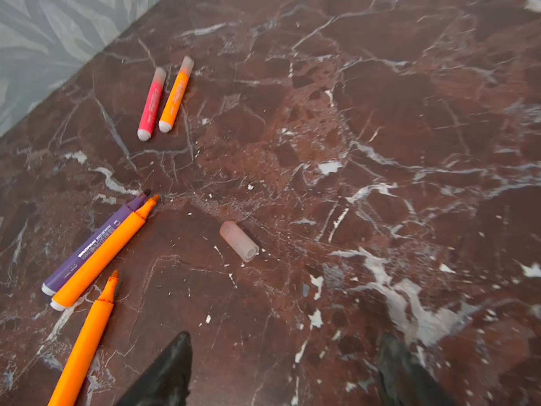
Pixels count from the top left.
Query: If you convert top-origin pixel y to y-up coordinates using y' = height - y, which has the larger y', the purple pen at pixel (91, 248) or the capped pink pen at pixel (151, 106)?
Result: the capped pink pen
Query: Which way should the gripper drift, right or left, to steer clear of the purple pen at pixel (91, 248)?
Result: right
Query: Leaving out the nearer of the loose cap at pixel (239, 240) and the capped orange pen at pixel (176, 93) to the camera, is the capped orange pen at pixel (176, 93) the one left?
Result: yes
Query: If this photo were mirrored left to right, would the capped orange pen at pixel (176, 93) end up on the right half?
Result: yes
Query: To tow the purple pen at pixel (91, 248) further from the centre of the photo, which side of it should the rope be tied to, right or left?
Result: left
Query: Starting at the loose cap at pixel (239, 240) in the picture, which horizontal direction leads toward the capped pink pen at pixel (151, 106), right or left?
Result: left
